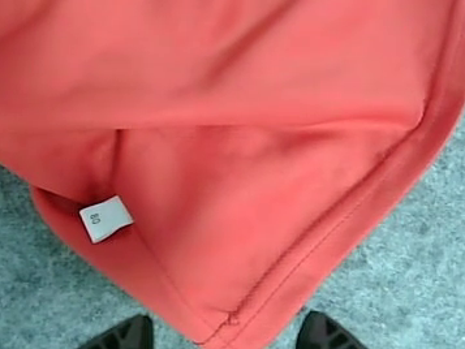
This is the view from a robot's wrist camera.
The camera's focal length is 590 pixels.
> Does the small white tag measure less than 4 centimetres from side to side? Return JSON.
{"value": true}
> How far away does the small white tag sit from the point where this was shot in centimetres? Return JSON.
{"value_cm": 19}
